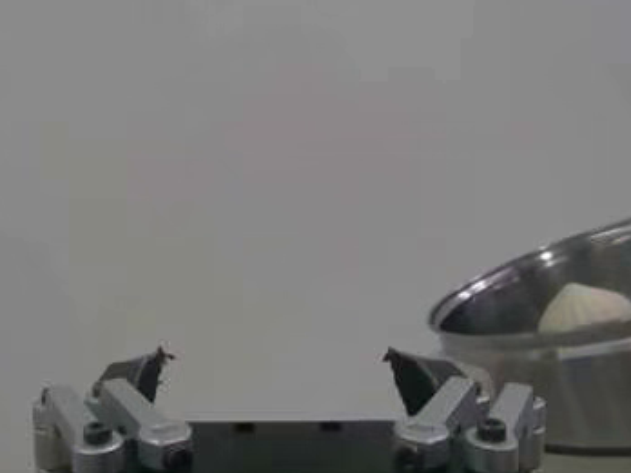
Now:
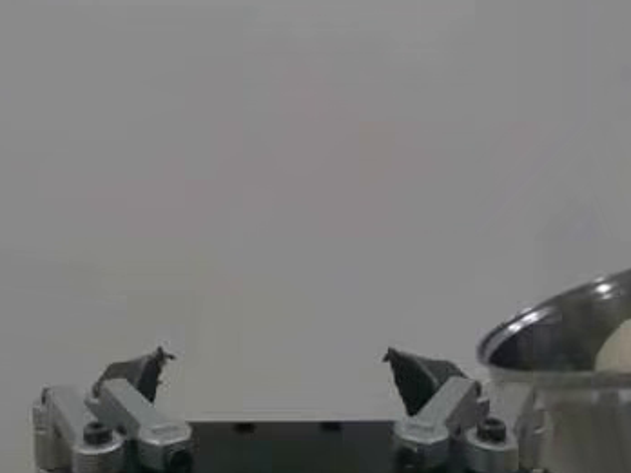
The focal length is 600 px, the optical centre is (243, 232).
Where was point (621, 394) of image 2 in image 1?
[559, 352]
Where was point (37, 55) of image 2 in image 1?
out of view
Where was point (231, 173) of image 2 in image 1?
[189, 150]
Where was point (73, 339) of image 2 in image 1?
[33, 320]
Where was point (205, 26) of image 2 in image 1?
[160, 1]
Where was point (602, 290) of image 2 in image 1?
[546, 258]
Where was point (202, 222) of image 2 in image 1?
[161, 199]
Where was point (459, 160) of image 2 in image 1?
[412, 135]
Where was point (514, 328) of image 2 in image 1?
[463, 296]
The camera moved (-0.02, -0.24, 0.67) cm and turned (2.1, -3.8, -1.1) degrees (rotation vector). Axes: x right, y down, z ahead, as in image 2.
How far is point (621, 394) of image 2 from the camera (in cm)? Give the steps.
In image 1: (559, 352)
Lens distortion: small
With the camera's turn undone = (559, 352) rotated by (-2.1, 3.8, 1.1) degrees = (612, 387)
Shift in x = 612 - 621 = -9 px, too small to triangulate
Depth ≈ 30.9 cm
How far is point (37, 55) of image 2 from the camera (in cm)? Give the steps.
In image 1: out of view, so can't triangulate
Depth ≈ 70.1 cm
